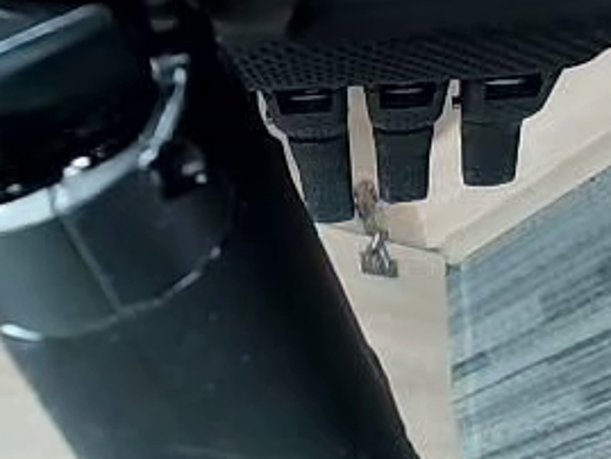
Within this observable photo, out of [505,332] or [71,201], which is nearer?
[71,201]

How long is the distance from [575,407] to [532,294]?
0.126m

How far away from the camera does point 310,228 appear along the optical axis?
0.079 meters

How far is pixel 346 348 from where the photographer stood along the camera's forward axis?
0.083 meters

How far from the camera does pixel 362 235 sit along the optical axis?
0.685 m

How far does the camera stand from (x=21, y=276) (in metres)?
0.065

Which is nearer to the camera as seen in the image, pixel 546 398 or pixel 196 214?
pixel 196 214

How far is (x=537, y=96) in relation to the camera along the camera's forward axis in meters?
0.117

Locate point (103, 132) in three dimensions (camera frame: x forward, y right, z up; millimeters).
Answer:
(64, -19, 9)

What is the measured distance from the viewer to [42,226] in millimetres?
61

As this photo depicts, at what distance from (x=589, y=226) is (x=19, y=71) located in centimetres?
71.1

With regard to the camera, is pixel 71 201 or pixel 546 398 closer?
pixel 71 201

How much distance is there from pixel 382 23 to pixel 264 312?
0.032 metres

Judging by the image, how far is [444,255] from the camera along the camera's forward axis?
2.454 ft

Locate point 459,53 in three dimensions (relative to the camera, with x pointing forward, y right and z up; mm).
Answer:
(78, 17, 20)

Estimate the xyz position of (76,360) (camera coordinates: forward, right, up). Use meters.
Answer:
(0.070, -0.023, -0.013)

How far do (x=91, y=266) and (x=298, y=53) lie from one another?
33 millimetres

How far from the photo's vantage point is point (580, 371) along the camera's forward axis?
67.8 cm

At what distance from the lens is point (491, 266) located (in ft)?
2.534

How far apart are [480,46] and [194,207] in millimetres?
37
